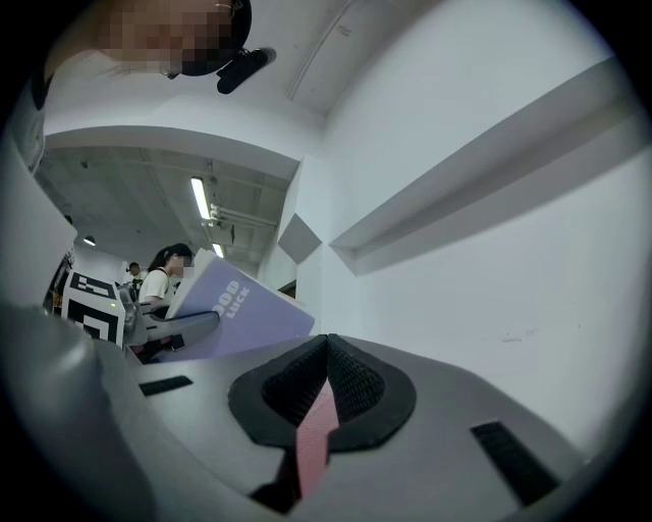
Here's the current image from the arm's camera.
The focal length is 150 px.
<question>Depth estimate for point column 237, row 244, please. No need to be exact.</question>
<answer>462 centimetres.</answer>
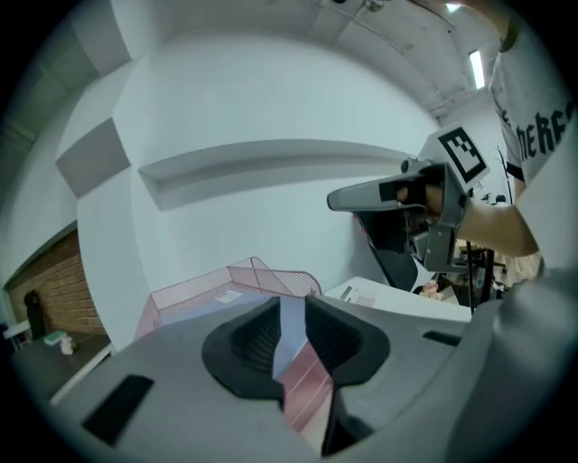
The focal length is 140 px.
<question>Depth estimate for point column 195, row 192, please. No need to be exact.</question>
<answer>55 centimetres.</answer>
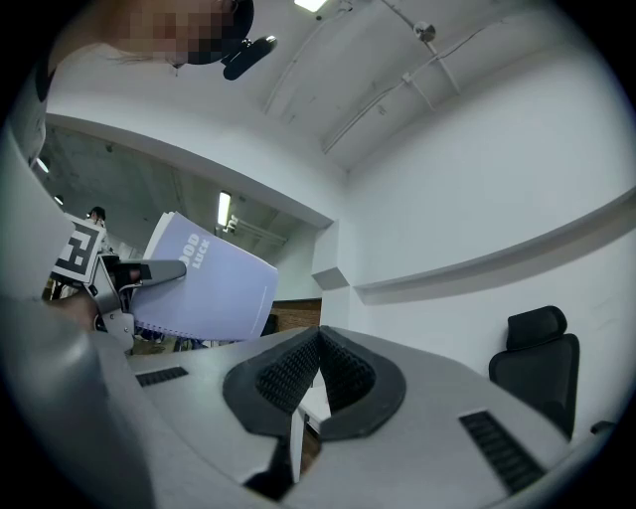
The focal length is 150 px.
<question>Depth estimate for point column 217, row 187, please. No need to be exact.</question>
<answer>277 centimetres.</answer>
